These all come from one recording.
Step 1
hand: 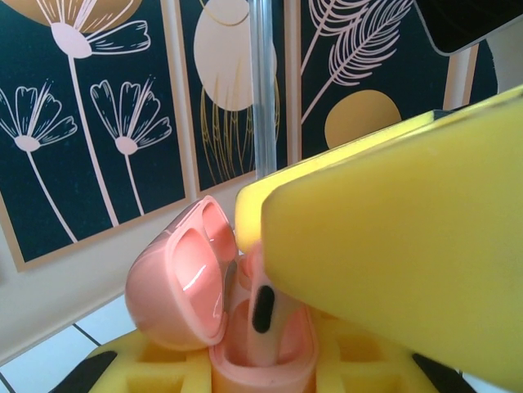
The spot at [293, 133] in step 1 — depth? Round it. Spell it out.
Eighty-three centimetres.

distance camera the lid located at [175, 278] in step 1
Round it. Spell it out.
Six centimetres.

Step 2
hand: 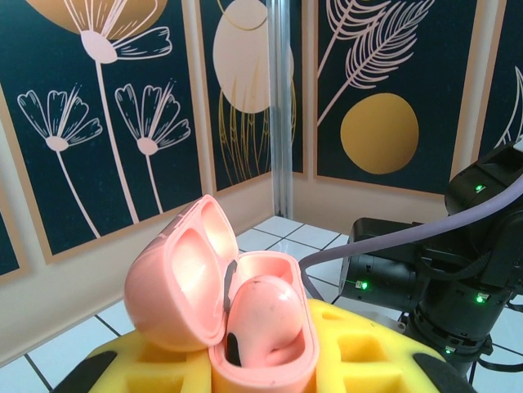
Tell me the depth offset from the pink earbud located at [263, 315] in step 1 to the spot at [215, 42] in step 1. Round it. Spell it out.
Sixty-three centimetres.

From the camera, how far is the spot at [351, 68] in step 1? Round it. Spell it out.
Sixty-nine centimetres.

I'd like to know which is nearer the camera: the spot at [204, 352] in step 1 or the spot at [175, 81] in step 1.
The spot at [204, 352] in step 1.

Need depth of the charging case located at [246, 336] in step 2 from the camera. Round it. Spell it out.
Seven centimetres.

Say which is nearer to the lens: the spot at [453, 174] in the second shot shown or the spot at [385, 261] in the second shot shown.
The spot at [385, 261] in the second shot shown.

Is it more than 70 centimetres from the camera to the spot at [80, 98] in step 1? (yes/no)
No.

